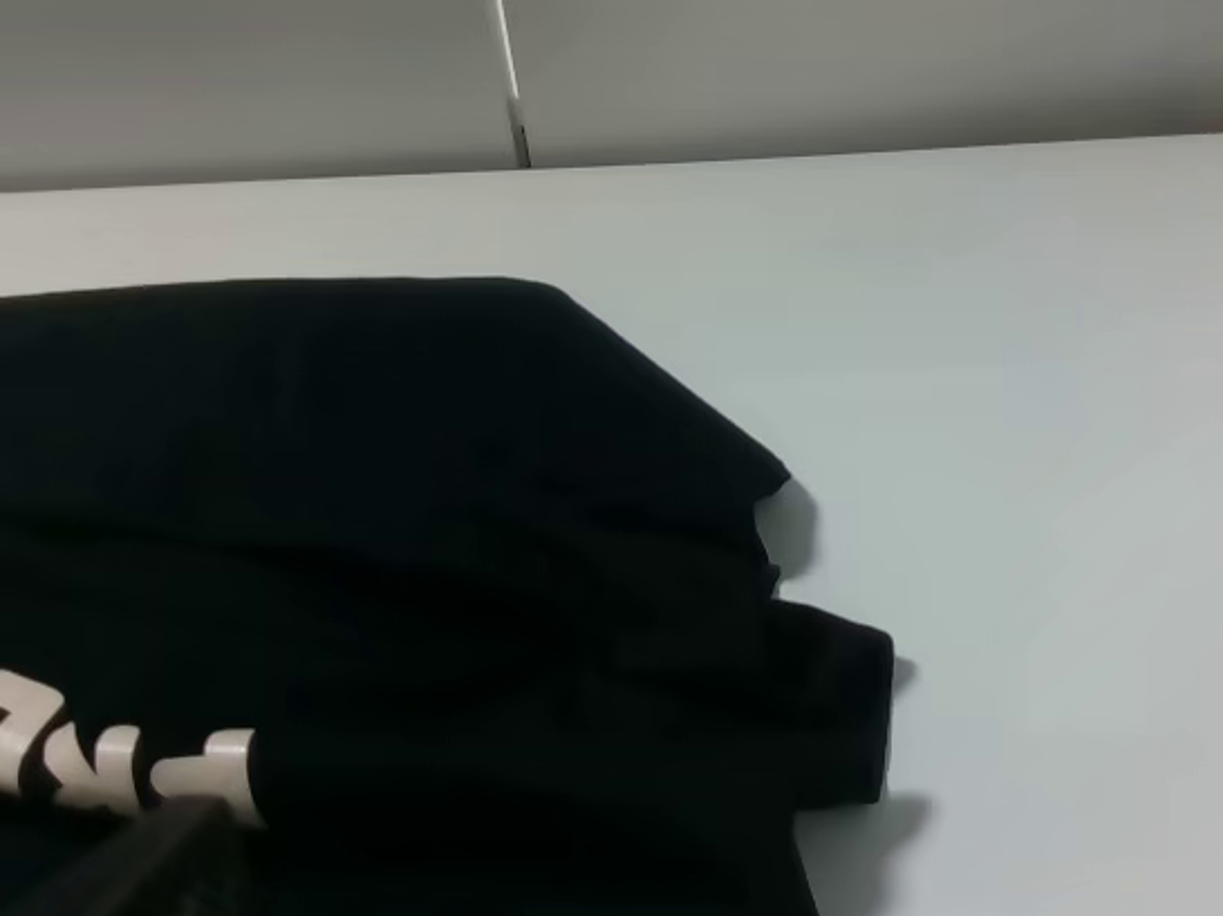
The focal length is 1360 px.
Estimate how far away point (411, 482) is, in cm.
50.1
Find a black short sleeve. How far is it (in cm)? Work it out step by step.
Pixel: (404, 561)
Opposite edges: (23, 677), (890, 677)
Apparent size = 890 − 23 = 867 px
Actual size ≈ 27.7 cm
Depth = focal length × actual size ÷ apparent size = 1360 × 27.7 ÷ 867 = 43.5 cm
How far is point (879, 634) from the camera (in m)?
0.447
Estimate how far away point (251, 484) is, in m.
0.507
